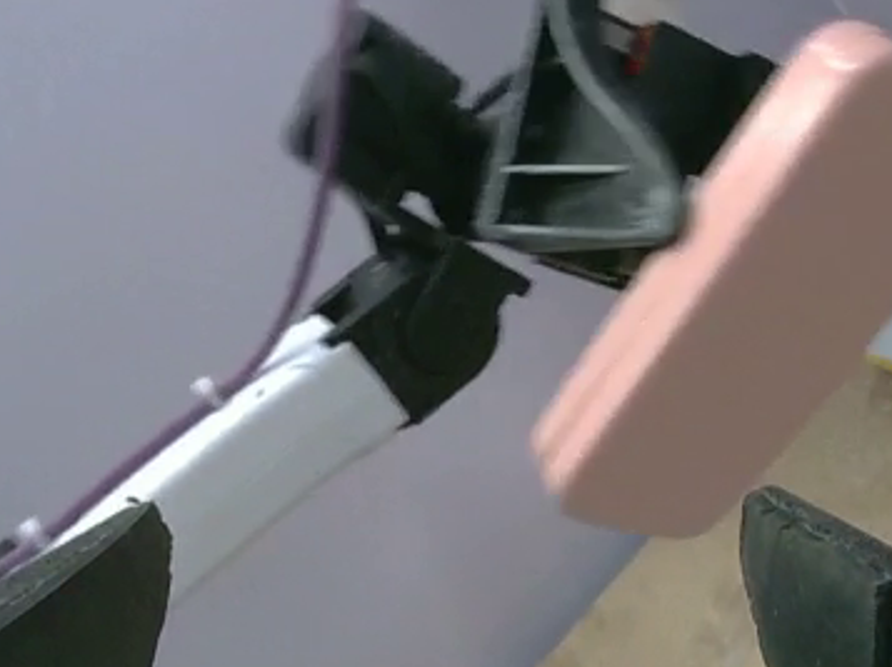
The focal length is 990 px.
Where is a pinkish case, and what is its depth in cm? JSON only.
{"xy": [870, 156], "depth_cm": 25.7}
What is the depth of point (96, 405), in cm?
70.2
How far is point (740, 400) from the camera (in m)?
0.297
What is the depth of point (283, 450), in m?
0.428
